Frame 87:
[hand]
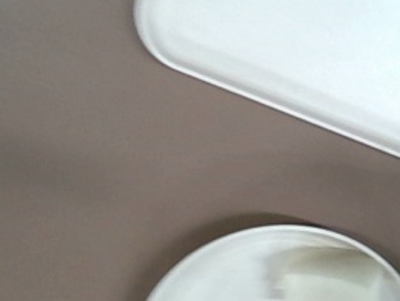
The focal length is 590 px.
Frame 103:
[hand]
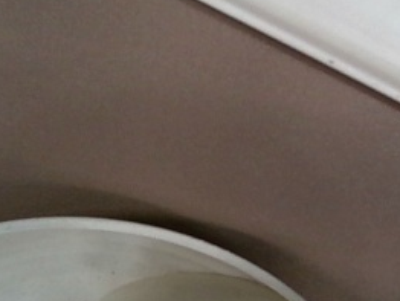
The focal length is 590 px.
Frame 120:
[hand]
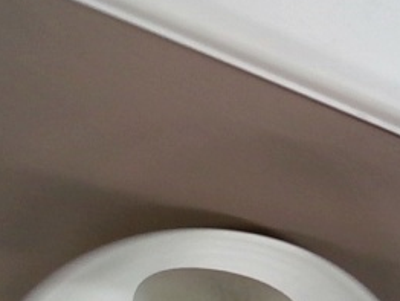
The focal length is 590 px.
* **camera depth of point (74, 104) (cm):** 25.7
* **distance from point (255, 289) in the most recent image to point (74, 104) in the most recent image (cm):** 12.7
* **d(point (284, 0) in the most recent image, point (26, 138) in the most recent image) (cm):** 12.3
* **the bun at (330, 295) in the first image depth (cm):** 37.6
